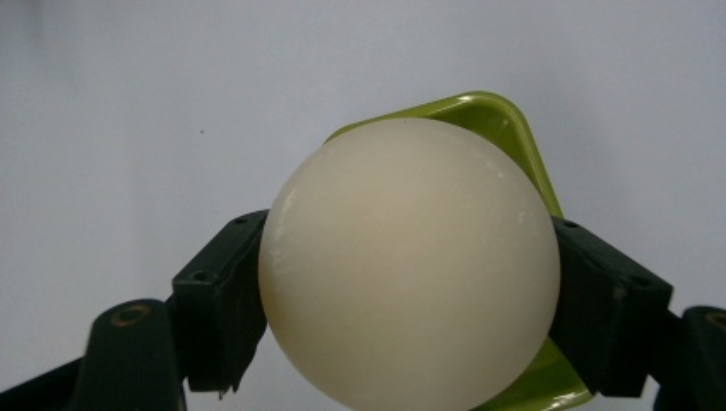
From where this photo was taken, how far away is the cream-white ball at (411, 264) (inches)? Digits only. 2.8
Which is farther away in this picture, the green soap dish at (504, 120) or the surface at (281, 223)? green soap dish at (504, 120)
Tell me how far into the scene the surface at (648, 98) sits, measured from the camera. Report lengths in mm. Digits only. 192
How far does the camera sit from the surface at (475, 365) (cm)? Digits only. 7.3
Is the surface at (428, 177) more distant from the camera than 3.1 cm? yes
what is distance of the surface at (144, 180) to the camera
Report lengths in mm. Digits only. 199
